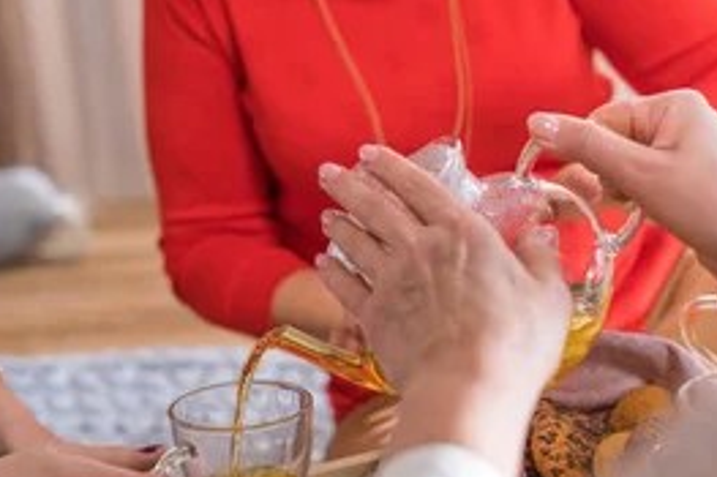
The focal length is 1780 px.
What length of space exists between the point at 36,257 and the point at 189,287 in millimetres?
1585

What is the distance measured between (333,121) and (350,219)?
2.62 feet

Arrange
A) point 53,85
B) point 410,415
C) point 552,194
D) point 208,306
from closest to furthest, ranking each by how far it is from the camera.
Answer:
point 410,415 < point 552,194 < point 208,306 < point 53,85

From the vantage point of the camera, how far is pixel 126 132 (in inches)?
149

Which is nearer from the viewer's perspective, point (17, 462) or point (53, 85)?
point (17, 462)

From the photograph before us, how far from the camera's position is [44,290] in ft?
10.6

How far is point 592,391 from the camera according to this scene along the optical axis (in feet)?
4.24

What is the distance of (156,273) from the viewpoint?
328 centimetres

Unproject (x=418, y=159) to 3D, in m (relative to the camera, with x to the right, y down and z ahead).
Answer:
(0.04, -0.06, 1.25)

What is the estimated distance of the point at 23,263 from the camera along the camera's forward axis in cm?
339

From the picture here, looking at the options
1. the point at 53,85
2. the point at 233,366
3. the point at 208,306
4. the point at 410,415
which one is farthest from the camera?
the point at 53,85

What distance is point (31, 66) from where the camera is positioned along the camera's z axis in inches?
146

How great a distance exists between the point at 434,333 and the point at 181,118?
1001mm

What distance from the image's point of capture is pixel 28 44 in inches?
146

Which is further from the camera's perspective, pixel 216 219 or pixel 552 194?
pixel 216 219

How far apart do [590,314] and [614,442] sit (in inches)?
4.4

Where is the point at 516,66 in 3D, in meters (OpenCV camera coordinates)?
(0.16, -0.18, 1.84)

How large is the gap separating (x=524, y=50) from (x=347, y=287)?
861mm

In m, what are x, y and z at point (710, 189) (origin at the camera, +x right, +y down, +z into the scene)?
(0.23, -0.03, 1.17)

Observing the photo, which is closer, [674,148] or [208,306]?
[674,148]

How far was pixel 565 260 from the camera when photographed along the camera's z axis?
118 centimetres

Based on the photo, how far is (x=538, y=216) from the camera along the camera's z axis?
3.82 ft

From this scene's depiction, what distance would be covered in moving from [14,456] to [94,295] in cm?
200
